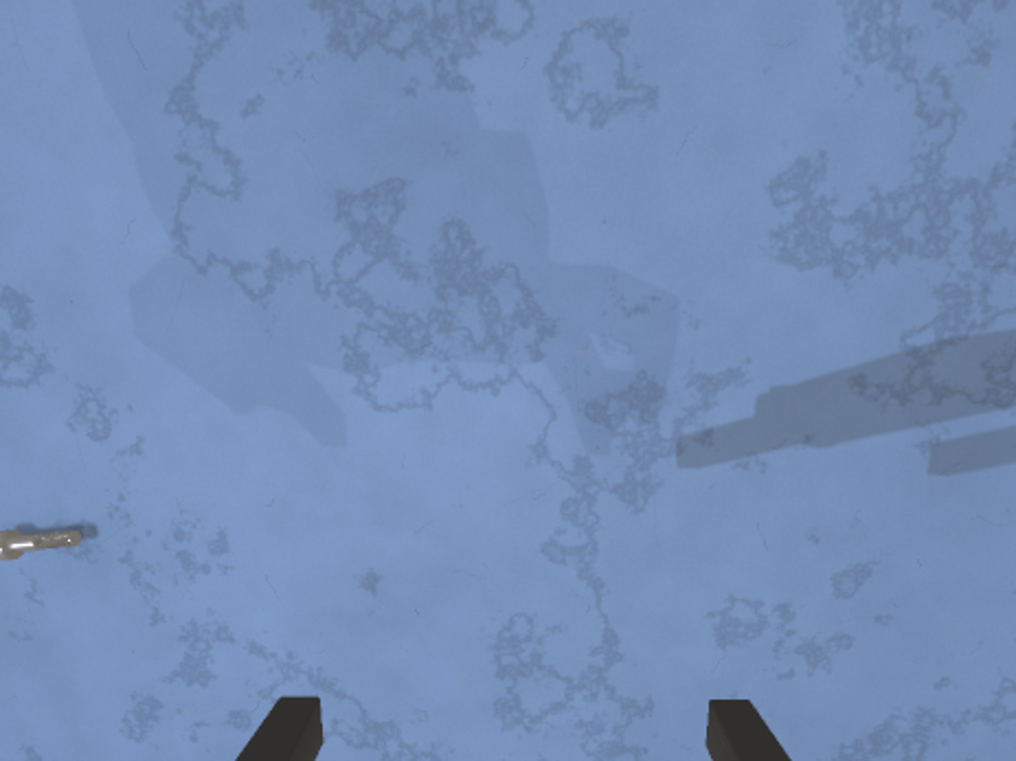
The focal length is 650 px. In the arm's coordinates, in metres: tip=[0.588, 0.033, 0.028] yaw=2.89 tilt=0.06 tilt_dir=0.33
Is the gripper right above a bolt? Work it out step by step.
Bolt: pixel (20, 542)
Where the gripper would land: (532, 512)
Error right in the image ≈ -0.190 m
Error up in the image ≈ -0.013 m
Image right, in the arm's axes = (cos(yaw), sin(yaw)) = (cos(2.89), sin(2.89)) = (-0.969, 0.249)
Image up, in the arm's axes = (-sin(yaw), cos(yaw)) = (-0.249, -0.969)
Move = error right * image right + error up * image up = -0.190 * (-0.969, 0.249) + (-0.013) * (-0.249, -0.969) = (0.187, -0.035) m
Target = tip + move = (0.588, 0.033) + (0.187, -0.035) = (0.775, -0.002) m
Distance to move = sqrt(0.187^2 + (-0.035)^2) = 0.190 m
Lined up (within 0.02 m)? 0.190 >= 0.02, so no
